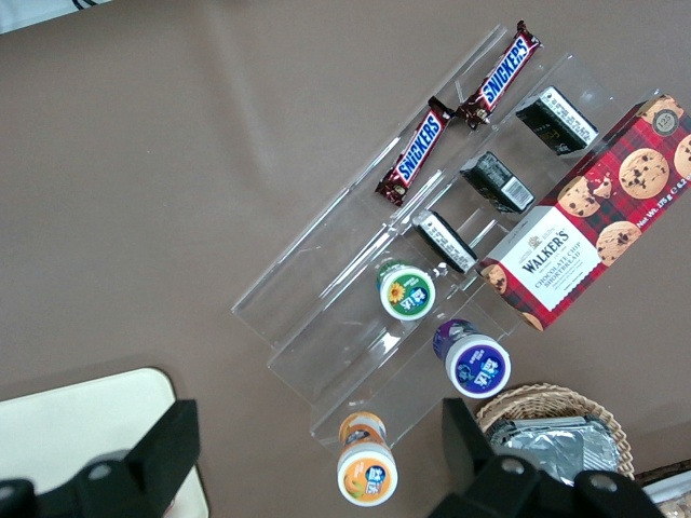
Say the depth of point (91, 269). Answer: ~56.3 centimeters
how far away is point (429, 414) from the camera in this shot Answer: ~60.0 centimeters
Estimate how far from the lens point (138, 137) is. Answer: ~54.9 centimeters
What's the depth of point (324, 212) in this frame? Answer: ~56.5 centimeters
